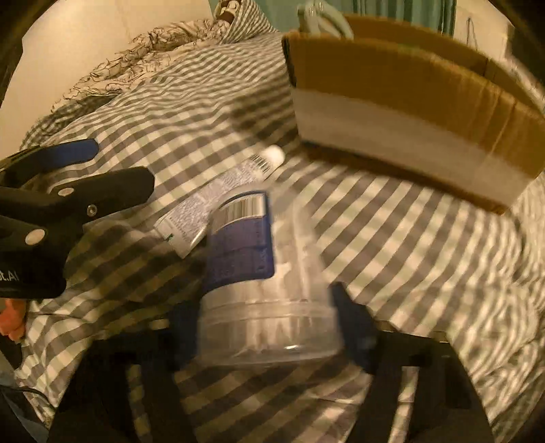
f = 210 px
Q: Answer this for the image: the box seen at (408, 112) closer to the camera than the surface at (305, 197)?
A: yes
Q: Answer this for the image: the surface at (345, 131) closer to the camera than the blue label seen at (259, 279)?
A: no
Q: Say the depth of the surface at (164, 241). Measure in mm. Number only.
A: 127
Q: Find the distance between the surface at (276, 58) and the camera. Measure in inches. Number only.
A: 11.2
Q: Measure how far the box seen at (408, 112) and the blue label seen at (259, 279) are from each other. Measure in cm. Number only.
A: 12.7
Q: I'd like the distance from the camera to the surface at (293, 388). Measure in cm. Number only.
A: 9.2
